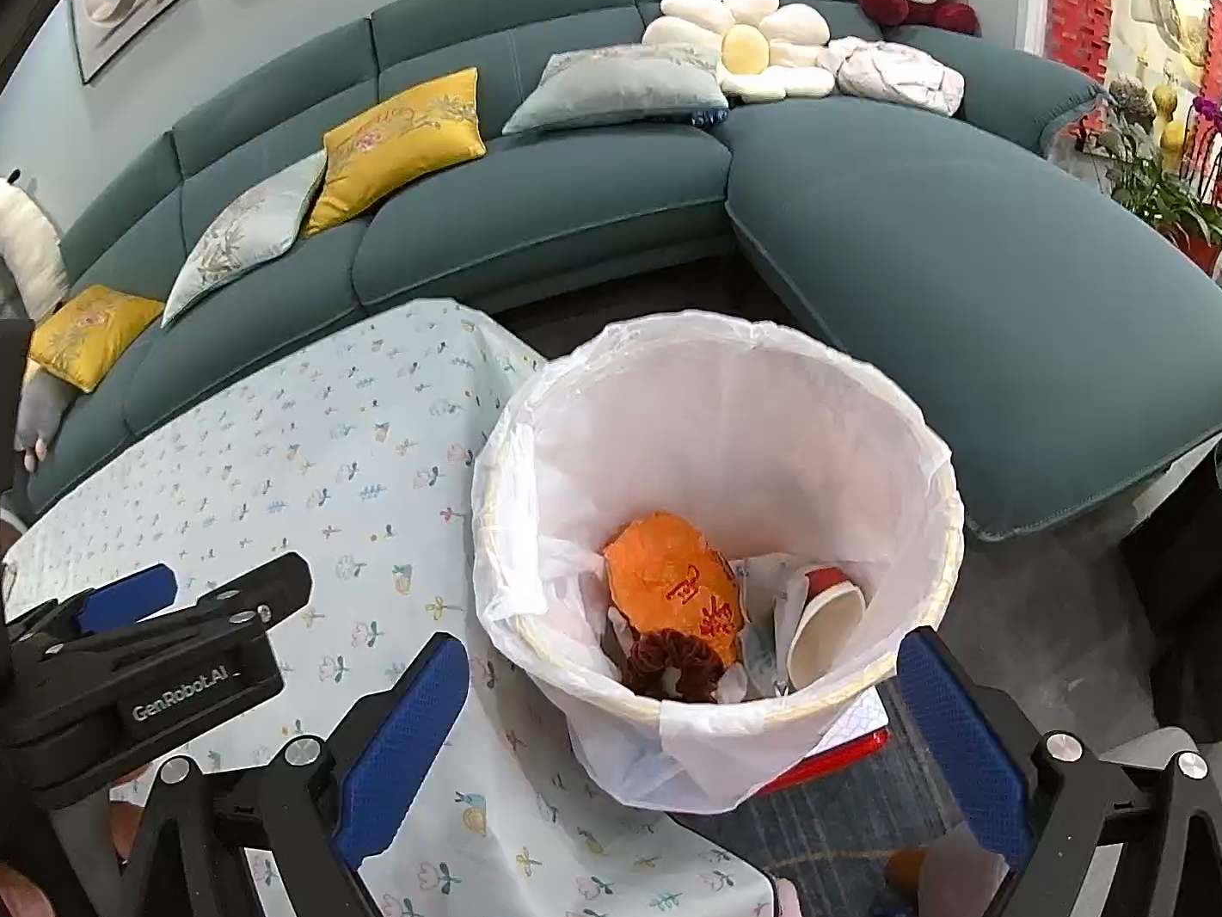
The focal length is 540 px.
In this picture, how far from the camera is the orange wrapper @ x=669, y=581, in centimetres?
Estimated at 39.8 cm.
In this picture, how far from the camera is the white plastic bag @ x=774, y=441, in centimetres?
Estimated at 38.1 cm.
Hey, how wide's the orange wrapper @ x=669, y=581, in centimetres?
I'd put it at 8.7 cm.
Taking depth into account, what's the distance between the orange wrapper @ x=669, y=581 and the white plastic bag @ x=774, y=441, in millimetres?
They're about 129 mm apart.
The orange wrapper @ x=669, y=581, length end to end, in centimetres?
Estimated 12.9 cm.
